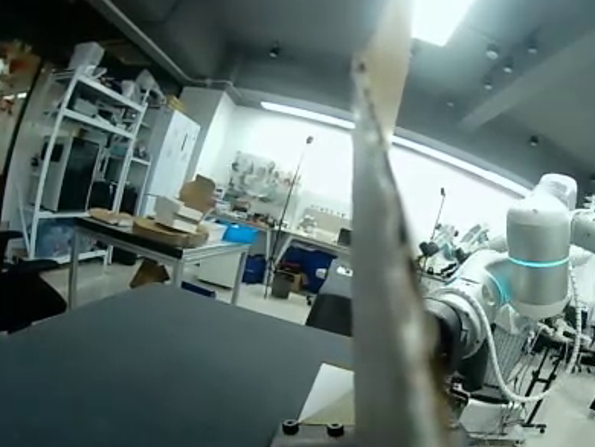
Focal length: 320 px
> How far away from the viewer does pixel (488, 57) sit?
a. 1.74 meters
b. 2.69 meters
b
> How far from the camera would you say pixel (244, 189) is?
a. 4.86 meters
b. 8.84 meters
a
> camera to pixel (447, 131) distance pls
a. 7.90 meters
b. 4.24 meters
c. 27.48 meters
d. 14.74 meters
b
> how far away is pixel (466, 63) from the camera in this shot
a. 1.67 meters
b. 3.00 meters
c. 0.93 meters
b
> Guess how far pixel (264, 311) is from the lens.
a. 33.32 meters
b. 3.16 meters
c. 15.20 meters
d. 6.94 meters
b
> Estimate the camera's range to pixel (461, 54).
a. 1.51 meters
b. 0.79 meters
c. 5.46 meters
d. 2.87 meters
d
